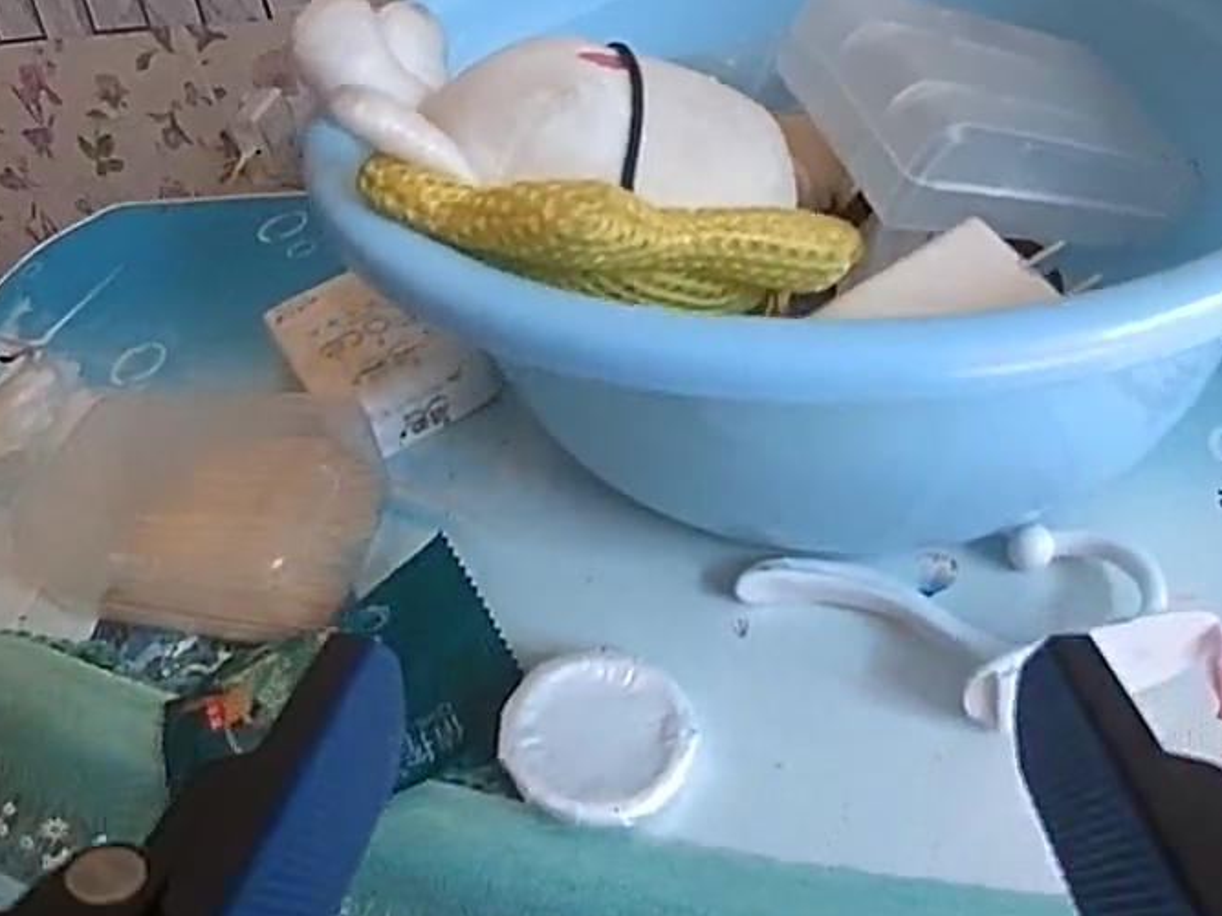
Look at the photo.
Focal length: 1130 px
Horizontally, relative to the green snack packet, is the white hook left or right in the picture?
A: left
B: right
B

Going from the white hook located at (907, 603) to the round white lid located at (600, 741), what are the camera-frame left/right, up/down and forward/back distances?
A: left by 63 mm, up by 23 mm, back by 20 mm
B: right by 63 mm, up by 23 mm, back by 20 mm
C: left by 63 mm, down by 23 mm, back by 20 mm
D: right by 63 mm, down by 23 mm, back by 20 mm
C

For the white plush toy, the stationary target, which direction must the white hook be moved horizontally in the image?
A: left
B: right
A

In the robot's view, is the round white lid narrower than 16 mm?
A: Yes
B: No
B

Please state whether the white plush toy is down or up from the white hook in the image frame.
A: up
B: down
A

